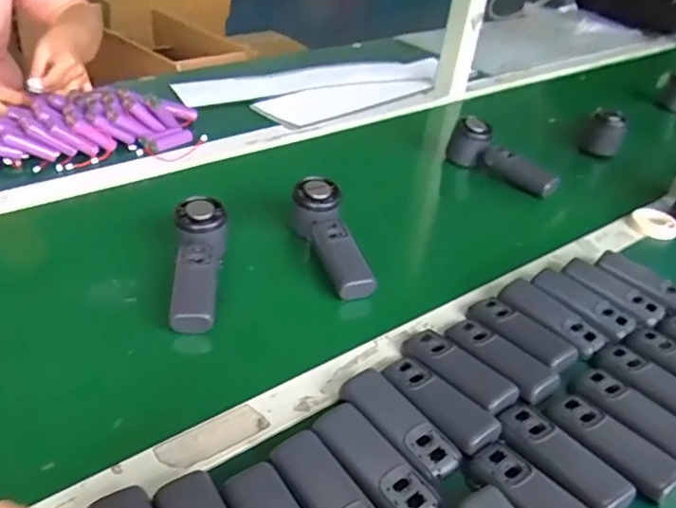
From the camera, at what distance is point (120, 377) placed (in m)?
0.890

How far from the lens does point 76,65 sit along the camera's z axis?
906 millimetres

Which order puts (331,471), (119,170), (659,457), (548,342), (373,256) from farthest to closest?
1. (373,256)
2. (119,170)
3. (548,342)
4. (659,457)
5. (331,471)

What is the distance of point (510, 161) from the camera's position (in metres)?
0.846

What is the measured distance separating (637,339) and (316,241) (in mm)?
328

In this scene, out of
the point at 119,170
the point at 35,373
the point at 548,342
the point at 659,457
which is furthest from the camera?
the point at 35,373

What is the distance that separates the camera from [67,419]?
878 millimetres

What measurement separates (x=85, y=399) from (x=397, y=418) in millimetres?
606

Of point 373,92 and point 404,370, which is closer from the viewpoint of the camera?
point 404,370

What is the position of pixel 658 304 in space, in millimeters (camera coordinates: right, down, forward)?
(322, 52, 635)

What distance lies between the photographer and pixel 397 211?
1237 millimetres

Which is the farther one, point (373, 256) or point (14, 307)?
point (373, 256)

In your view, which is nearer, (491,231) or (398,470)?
(398,470)

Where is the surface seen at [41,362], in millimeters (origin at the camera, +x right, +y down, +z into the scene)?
(-449, 164, 869)

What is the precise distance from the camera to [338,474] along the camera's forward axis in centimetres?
42.8

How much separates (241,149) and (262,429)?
0.507 metres

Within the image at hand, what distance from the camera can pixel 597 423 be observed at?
0.495m

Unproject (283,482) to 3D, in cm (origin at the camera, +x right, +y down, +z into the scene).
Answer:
(-3.9, 16.1, 41.2)

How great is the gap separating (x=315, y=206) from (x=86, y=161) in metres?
0.336

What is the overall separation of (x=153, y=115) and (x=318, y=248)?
344 millimetres

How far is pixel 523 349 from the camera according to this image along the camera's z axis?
0.561m

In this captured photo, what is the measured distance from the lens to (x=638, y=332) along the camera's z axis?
596 mm

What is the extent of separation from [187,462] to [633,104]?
1130mm
